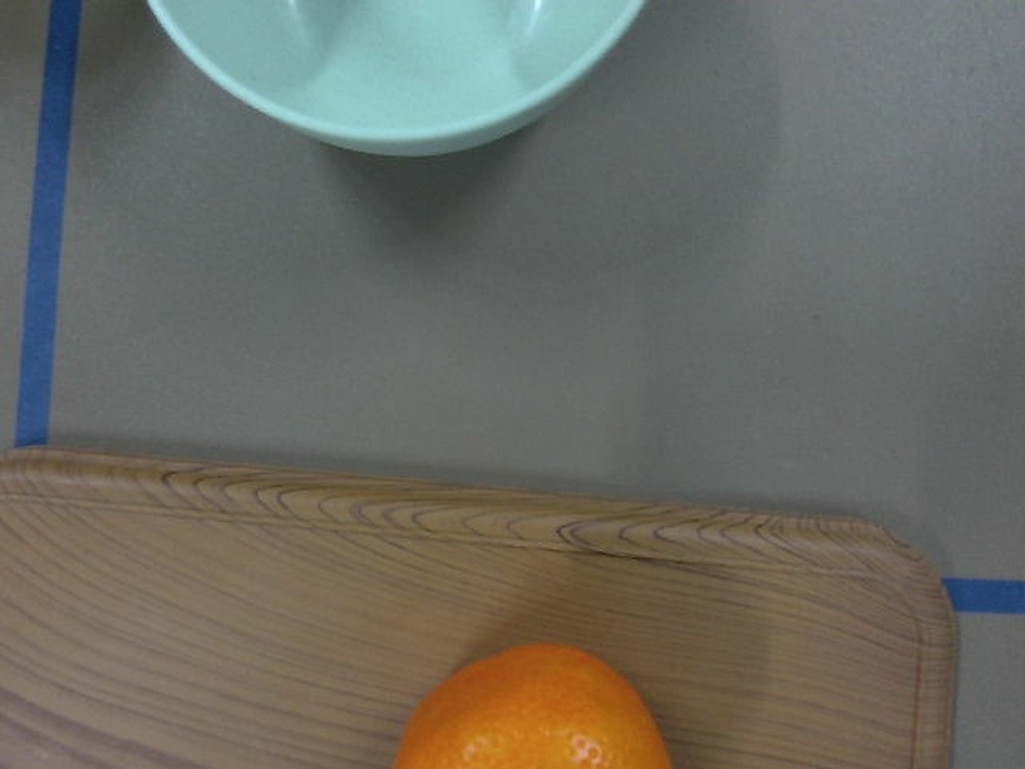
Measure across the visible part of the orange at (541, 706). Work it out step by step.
Actual size ≈ 5.8 cm
Endpoints: (418, 706), (644, 706)
Apparent size = 644 − 418 = 226 px
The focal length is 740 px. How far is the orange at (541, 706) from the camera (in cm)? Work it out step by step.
Depth = focal length × actual size ÷ apparent size = 740 × 5.8 ÷ 226 = 19.0 cm
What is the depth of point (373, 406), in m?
0.225
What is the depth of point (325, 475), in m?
0.222
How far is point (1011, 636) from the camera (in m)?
0.221
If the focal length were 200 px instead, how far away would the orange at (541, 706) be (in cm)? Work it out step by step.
Depth = focal length × actual size ÷ apparent size = 200 × 5.8 ÷ 226 = 5.1 cm
